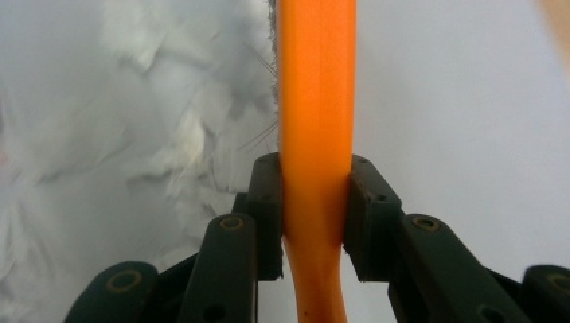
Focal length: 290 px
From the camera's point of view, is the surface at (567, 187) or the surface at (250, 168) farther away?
surface at (567, 187)

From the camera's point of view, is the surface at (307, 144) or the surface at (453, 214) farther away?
surface at (453, 214)

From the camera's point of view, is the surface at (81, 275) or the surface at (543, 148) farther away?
surface at (543, 148)

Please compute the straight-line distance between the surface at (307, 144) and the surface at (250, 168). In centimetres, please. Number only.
10.3

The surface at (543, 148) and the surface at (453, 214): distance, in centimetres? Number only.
9.4

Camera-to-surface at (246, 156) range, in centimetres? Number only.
18.5

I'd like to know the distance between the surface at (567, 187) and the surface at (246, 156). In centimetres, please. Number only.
24.3

